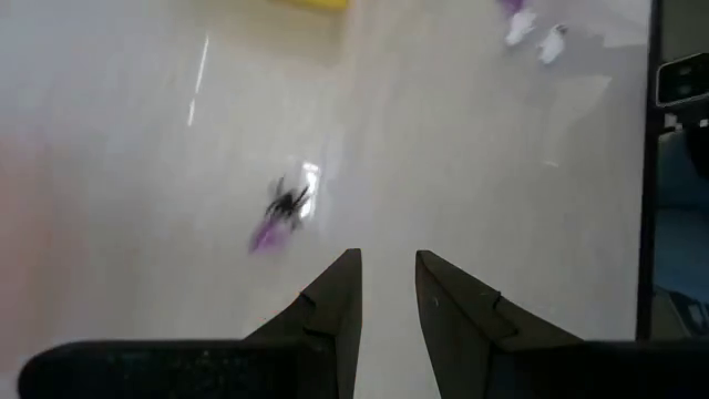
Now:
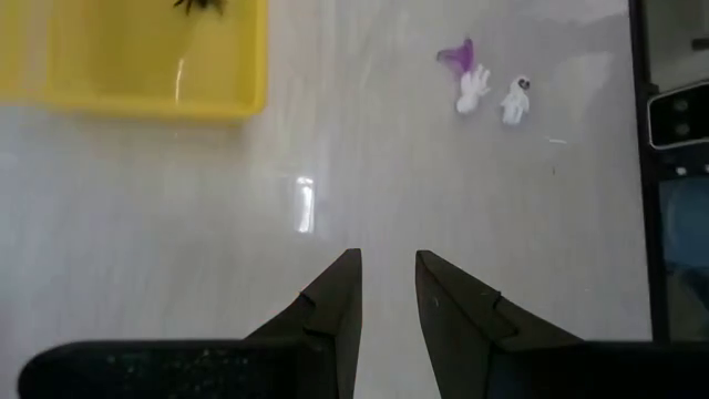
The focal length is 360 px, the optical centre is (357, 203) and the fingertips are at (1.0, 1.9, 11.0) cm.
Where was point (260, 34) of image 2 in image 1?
out of view
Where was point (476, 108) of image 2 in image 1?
[521, 42]
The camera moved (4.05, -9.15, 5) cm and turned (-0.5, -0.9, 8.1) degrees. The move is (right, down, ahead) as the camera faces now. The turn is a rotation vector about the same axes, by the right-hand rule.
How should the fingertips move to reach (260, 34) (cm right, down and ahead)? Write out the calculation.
In image 1: out of view, so can't triangulate
Depth by eye ~ 15.5 cm
Right of the camera = (x - centre x) * depth / focal length = (260 - 357) * 15.5 / 360 = -4.2 cm
Down from the camera = (y - centre y) * depth / focal length = (34 - 203) * 15.5 / 360 = -7.3 cm
From the fingertips = (right, down, depth) - fingertips = (-4.2, -7.3, 15.5) - (1.0, 1.9, 11.0) = (-5.2, -9.2, 4.5) cm
Would closing now pinch that exact spot? no
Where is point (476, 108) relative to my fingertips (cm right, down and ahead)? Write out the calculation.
In image 1: (521, 42)
Lens distortion: small
With the camera's turn undone = (521, 42) rotated by (0.5, 0.9, -8.1) degrees = (504, 15)
Shift in y = 15 - 108 = -93 px
Pixels from centre = 15 - 203 = -188 px
Depth = (focal length * move down - pixels from centre * move ahead) / shift = (360 * (-9.15) - (-188) * 5) / (-93) = (-3294 - (-940)) / (-93) = -2354 / (-93) = 25.3 cm
Right of the camera = (x - centre x) * depth / focal length = (476 - 357) * 25.3 / 360 = 8.4 cm
Down from the camera = (y - centre y) * depth / focal length = (108 - 203) * 25.3 / 360 = -6.7 cm
From the fingertips = (right, down, depth) - fingertips = (8.4, -6.7, 25.3) - (1.0, 1.9, 11.0) = (7.4, -8.6, 14.3) cm
Would closing now pinch that exact spot? no
